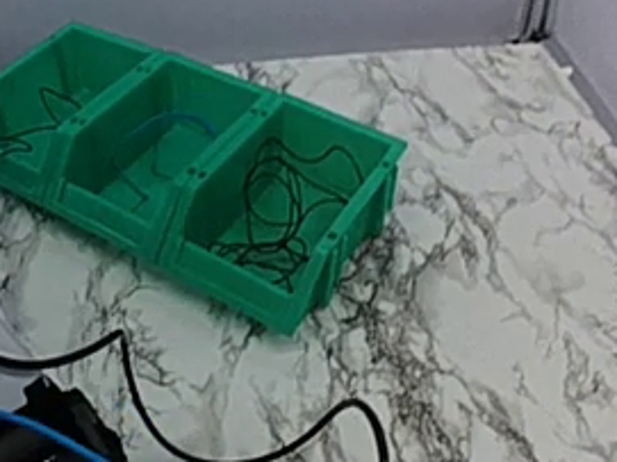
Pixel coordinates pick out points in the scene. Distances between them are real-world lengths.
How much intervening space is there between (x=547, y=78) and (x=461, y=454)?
48.4 cm

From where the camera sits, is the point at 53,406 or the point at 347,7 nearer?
the point at 53,406

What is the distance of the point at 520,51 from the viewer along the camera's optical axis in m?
0.89

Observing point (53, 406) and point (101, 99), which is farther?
point (101, 99)

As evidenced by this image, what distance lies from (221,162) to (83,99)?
9.76 inches

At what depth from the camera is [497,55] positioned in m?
0.87

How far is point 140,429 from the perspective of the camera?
52.0cm

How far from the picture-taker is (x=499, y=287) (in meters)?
0.63

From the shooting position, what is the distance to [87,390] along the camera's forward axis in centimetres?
53.8

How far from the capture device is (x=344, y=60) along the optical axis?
0.84m

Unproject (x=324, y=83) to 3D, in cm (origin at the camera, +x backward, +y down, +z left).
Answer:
(-81.4, -15.4, -1.8)

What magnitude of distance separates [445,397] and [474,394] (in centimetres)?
2.3

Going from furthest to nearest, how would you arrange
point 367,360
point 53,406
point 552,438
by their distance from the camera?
1. point 367,360
2. point 552,438
3. point 53,406

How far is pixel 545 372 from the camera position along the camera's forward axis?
575 millimetres

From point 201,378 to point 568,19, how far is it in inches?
24.89

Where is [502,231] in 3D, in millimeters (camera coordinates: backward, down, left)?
(-677, 0, -170)

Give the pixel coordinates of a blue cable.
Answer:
(64,435)

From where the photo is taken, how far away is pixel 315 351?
0.58 metres
